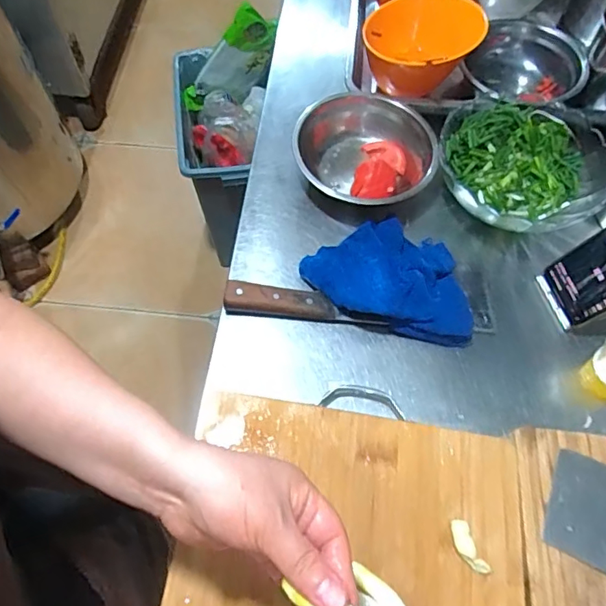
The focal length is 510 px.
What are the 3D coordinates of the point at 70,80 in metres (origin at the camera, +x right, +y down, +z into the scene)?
(-0.725, -0.693, 1.500)

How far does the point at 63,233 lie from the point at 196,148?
0.646 m

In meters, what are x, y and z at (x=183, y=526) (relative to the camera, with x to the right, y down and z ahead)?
(-0.072, 0.134, 0.307)

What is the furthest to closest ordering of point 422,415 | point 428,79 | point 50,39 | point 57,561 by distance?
point 50,39, point 428,79, point 422,415, point 57,561

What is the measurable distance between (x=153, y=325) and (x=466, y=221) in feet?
3.347

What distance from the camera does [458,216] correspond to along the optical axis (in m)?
0.636

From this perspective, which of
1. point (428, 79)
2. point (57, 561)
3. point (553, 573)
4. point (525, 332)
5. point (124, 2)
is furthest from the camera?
point (124, 2)

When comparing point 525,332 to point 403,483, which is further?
point 525,332

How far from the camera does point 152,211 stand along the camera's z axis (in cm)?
144.9

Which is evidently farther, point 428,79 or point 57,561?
point 428,79

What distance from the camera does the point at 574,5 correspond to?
810 mm

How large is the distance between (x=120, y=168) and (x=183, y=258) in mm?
360

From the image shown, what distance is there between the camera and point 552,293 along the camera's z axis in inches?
23.12

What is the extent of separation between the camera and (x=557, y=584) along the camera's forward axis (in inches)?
17.76

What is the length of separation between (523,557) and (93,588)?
1.148ft

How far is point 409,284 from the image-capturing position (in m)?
0.533

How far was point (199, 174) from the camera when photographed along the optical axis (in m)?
1.025

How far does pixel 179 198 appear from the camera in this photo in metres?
1.430

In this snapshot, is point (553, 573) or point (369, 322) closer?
point (553, 573)

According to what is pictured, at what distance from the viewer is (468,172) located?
0.628 meters

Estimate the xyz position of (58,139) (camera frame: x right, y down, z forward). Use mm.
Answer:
(-751, -502, 1485)

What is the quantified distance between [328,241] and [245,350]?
0.166 m

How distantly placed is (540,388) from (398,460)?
181 millimetres
